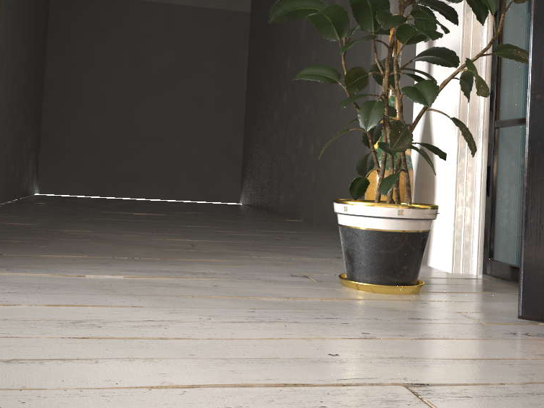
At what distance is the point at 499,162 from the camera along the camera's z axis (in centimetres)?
268

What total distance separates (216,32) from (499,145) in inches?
251

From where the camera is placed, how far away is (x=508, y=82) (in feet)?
8.64

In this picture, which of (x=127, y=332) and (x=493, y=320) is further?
(x=493, y=320)

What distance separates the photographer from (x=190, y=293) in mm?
1902

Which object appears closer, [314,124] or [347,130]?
[347,130]

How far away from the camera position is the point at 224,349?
1.33 m

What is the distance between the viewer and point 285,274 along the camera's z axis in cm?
240

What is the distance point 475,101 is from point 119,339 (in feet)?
6.43

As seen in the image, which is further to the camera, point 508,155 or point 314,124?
point 314,124

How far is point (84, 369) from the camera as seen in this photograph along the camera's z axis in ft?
3.70

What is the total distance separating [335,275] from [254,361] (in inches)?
49.6

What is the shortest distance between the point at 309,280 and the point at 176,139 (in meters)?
6.36

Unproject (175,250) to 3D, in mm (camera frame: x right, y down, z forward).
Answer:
(-445, 214, 2932)

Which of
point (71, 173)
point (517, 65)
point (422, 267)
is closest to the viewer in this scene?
point (517, 65)

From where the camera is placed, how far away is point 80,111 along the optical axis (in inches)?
319

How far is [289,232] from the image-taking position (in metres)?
4.39

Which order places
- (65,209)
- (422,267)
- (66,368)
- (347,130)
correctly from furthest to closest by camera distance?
(65,209)
(422,267)
(347,130)
(66,368)

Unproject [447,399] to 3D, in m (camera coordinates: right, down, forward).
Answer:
(0.29, 0.33, 1.11)

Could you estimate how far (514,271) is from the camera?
100 inches

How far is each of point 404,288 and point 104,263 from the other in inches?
43.0

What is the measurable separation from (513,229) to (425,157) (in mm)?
669

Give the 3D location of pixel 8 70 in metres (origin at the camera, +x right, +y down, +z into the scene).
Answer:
(-2.31, -1.17, 5.44)
